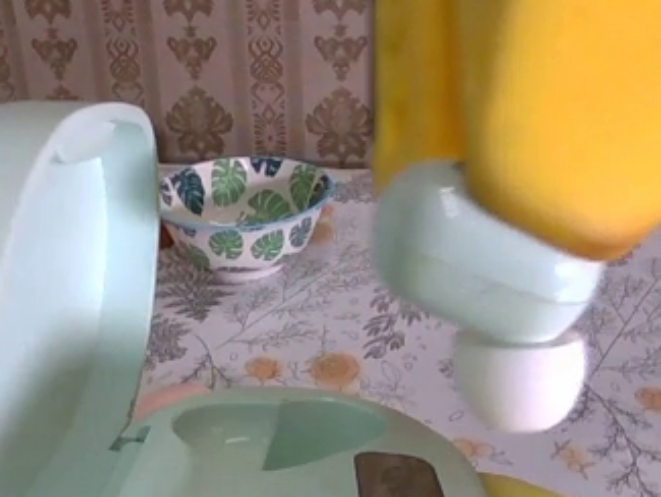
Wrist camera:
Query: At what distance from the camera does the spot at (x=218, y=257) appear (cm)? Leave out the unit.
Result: 49.5
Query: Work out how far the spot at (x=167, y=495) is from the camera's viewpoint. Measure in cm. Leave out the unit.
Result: 7.3
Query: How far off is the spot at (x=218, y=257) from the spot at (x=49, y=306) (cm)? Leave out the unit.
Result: 41.7
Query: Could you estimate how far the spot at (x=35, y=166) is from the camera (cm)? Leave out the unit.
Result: 5.1
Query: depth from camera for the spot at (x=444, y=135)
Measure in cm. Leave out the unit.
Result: 8.7
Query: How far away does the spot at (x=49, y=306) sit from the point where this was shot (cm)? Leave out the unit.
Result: 8.0
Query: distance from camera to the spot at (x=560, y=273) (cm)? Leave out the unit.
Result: 7.2
